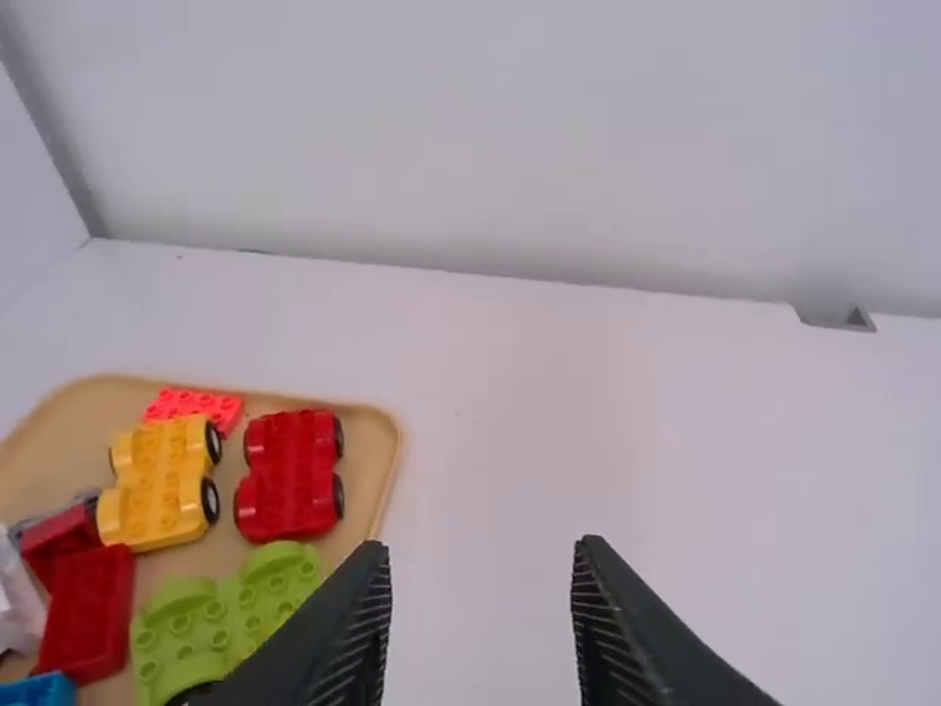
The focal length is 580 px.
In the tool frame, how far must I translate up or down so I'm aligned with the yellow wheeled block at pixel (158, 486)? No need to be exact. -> down 148 millimeters
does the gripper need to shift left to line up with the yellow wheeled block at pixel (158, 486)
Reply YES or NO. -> YES
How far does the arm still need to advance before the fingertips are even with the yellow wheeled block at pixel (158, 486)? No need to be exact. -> 205 millimeters
